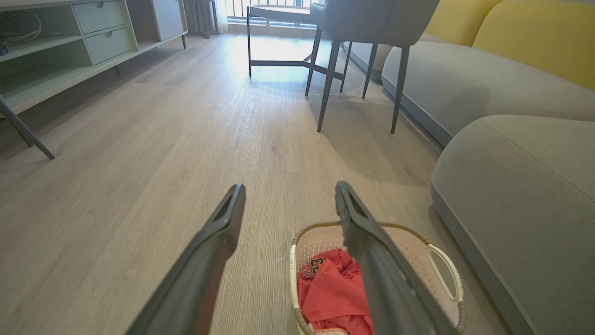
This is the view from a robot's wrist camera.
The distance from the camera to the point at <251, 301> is 0.50 m.
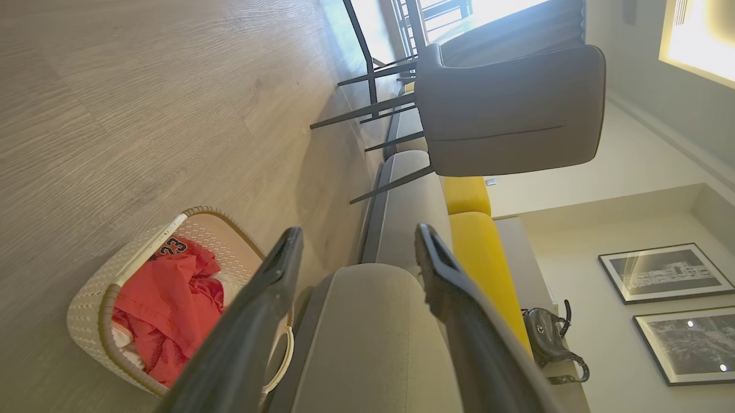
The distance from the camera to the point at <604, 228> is 2.50 m.
